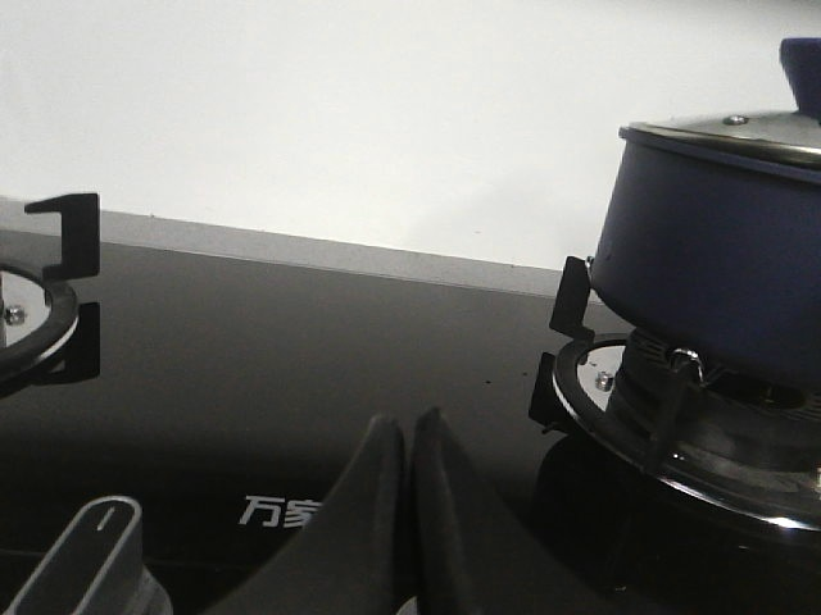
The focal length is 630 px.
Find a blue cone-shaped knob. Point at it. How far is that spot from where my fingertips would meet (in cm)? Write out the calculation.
Where the fingertips would meet: at (409, 461), depth ≈ 11.6 cm
Blue cone-shaped knob: at (799, 51), depth ≈ 27.3 cm
Forward = object depth − fingertip depth = 27.3 − 11.6 = 15.7 cm
Right of the fingertips ≈ 16.7 cm
Down from the fingertips ≈ -13.2 cm
Total distance = √(forward² + right² + down²) = √(15.7² + 16.7² + (-13.2)²) = 26.5 cm
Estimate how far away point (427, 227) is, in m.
0.573
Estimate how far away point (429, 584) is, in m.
0.084
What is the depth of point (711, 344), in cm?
25.8
